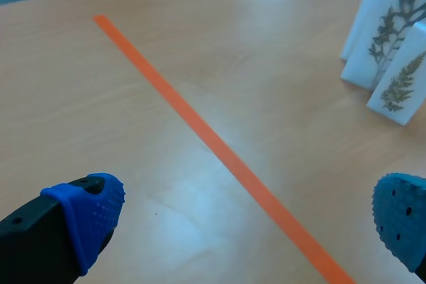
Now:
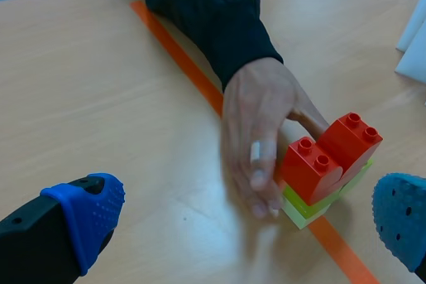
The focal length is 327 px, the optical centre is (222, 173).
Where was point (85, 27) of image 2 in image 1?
[49, 39]
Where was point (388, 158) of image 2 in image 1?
[337, 152]
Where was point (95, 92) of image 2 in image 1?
[62, 100]
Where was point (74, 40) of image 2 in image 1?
[38, 52]
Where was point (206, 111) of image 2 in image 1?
[171, 115]
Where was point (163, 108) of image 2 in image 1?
[130, 113]
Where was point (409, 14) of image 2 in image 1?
[350, 29]
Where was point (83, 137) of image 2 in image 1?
[52, 143]
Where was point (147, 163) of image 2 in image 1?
[117, 164]
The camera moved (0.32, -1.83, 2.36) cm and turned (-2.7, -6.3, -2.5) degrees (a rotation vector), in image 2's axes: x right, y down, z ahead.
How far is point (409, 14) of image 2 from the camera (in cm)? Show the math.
Same point in image 1: (350, 29)
Lens distortion: small
With the camera's turn undone = (350, 29) rotated by (2.7, 6.3, 2.5) degrees = (404, 9)
Parallax in x = 404 - 409 = -5 px, too small to triangulate
Estimated depth ≈ 46.0 cm
